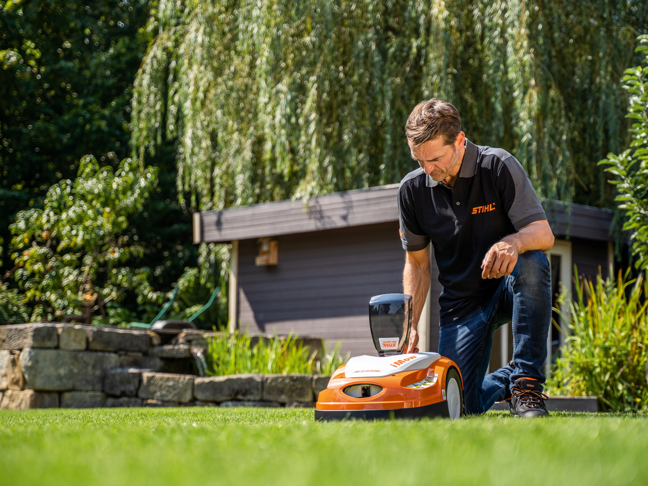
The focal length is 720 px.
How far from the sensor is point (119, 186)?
11397 mm

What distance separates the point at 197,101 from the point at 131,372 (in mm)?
4182

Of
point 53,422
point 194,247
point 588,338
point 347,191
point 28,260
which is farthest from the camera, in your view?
point 194,247

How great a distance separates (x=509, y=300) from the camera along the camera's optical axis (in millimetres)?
3375

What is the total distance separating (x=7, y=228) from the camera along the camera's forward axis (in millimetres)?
14430

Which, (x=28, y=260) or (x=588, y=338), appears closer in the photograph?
(x=588, y=338)

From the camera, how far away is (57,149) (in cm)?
1555

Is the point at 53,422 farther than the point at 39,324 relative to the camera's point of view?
No

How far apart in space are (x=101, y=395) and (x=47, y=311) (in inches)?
205

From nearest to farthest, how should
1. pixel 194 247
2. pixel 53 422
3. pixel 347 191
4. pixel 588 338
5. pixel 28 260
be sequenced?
pixel 53 422 → pixel 588 338 → pixel 347 191 → pixel 28 260 → pixel 194 247

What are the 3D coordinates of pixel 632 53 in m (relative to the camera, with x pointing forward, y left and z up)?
(8.42, -3.61, 2.21)

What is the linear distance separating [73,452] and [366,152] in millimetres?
7407

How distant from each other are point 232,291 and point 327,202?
2284mm

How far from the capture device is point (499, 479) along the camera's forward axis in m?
1.31

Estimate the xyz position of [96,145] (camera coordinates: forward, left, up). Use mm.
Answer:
(15863, 4951, 2113)

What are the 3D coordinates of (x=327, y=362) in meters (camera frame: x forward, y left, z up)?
(7.95, -0.04, -1.31)

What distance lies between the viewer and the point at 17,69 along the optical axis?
14.5 metres

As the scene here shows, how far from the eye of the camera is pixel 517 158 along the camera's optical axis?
785 cm

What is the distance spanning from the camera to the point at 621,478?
4.39 ft

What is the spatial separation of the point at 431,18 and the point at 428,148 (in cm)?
553

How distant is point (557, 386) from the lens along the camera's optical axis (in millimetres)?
6012

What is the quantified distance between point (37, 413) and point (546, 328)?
348 centimetres

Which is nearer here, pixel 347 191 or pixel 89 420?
pixel 89 420
